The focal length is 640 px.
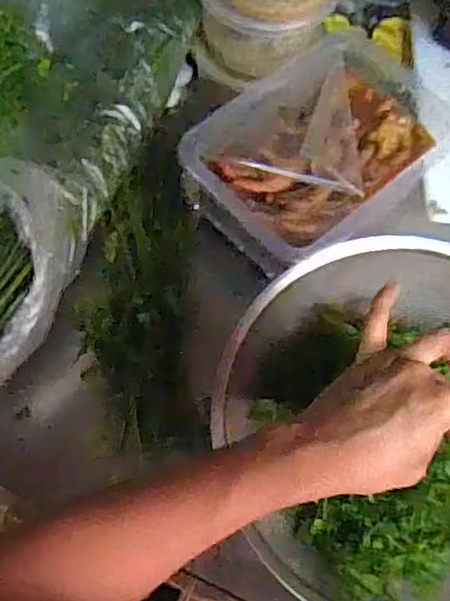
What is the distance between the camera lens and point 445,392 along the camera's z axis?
0.339m

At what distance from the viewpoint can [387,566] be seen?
0.428m

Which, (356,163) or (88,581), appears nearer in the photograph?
(88,581)

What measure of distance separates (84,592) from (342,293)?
0.958 ft

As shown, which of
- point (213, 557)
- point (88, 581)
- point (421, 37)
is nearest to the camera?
point (88, 581)

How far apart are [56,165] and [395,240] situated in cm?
25.6

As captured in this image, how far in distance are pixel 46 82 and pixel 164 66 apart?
0.097m

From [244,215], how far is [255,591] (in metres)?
0.280

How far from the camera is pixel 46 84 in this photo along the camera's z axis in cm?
52.2

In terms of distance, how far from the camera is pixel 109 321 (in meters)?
0.496

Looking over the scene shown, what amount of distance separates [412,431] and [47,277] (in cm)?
26.4

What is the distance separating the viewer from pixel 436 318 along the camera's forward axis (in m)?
0.505

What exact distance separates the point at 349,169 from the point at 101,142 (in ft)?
0.618

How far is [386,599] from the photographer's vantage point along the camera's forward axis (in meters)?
0.419

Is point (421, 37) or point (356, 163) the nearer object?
point (356, 163)

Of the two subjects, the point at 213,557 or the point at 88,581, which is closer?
the point at 88,581

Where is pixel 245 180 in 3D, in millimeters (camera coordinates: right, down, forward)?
(14, -88, 489)

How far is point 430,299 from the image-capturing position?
50.3 centimetres

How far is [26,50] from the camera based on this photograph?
1.817 feet

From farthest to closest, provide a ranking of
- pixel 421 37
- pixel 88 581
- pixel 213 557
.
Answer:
pixel 421 37, pixel 213 557, pixel 88 581

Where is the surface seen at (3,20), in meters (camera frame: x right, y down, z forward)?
(-0.185, -0.231, 0.539)

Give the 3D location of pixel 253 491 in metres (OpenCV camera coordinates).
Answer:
(0.014, 0.101, 0.328)

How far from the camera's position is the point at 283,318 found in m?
0.496
